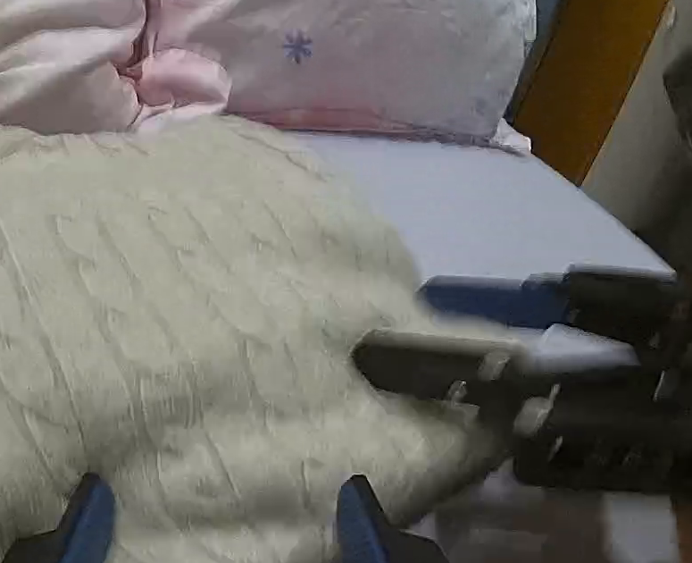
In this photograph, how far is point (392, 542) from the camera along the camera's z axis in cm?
9.1

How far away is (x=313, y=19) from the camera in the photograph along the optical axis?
1.157 ft

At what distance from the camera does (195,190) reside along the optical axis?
0.606 ft

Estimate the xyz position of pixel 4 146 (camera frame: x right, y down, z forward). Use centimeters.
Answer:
(-14.8, -6.5, 20.6)

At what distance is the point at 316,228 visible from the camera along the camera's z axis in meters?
0.191

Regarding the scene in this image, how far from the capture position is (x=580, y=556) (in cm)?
19.0

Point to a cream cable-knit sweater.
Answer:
(67, 326)

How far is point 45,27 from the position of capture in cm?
23.1

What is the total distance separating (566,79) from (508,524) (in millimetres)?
1529

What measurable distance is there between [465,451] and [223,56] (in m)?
0.283

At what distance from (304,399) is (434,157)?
15.53 inches

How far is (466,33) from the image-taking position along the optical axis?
1.416ft

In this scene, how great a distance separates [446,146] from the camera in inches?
21.55

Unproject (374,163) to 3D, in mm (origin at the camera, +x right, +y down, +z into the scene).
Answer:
(25, -93, 432)

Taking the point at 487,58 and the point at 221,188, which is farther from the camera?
the point at 487,58

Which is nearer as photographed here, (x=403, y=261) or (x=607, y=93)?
(x=403, y=261)

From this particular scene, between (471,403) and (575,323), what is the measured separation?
0.080m

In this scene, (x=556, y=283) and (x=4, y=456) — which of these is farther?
(x=556, y=283)
